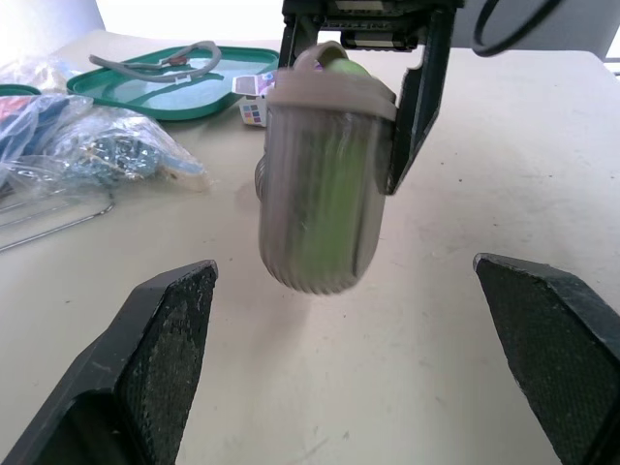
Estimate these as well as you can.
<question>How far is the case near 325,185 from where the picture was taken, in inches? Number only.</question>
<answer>5.4</answer>
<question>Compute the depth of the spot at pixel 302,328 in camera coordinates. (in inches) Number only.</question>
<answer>7.8</answer>
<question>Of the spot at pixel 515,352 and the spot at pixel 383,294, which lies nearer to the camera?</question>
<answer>spot at pixel 515,352</answer>
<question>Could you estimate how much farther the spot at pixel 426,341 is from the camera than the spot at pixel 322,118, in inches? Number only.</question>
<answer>2.4</answer>
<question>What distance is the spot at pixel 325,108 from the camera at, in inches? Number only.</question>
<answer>5.1</answer>
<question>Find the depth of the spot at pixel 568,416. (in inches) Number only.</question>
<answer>2.6</answer>
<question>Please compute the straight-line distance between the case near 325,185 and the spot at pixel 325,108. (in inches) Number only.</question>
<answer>1.0</answer>
